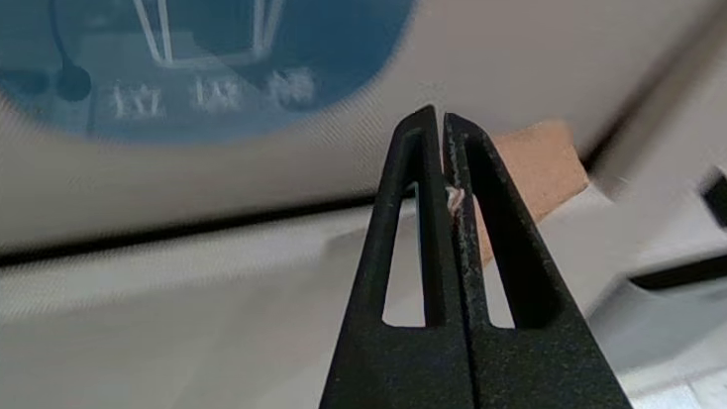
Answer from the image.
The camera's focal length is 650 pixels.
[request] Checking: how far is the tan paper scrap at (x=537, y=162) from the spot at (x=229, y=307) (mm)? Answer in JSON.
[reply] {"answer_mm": 129}
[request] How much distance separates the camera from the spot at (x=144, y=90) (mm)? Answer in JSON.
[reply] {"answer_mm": 160}
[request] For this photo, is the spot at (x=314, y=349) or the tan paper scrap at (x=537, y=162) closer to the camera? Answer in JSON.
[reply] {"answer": "tan paper scrap at (x=537, y=162)"}
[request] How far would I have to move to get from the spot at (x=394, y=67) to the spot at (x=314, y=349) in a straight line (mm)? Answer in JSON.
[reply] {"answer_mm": 163}
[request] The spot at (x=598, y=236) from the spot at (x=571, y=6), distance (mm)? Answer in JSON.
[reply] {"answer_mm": 139}
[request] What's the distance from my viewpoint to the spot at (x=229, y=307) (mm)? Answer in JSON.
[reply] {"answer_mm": 242}
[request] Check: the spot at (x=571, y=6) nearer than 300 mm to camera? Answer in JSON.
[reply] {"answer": true}
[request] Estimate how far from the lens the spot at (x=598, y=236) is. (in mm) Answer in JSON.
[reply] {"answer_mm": 294}
